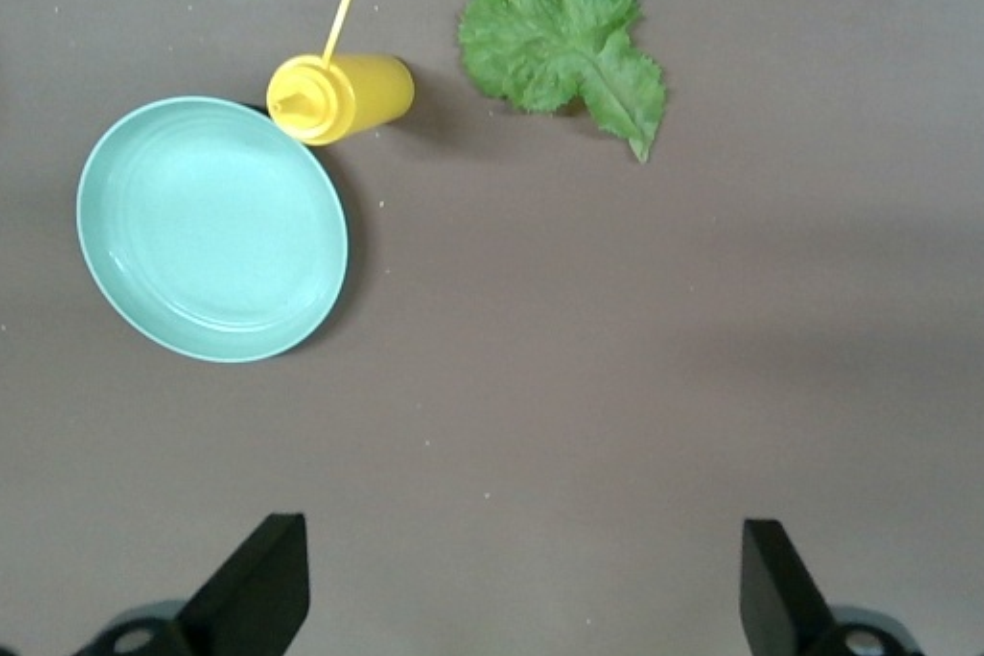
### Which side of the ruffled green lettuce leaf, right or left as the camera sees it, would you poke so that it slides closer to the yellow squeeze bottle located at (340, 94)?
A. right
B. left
A

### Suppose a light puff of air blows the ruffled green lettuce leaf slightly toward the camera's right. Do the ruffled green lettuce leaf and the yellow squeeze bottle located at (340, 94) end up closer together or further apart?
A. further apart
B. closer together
A

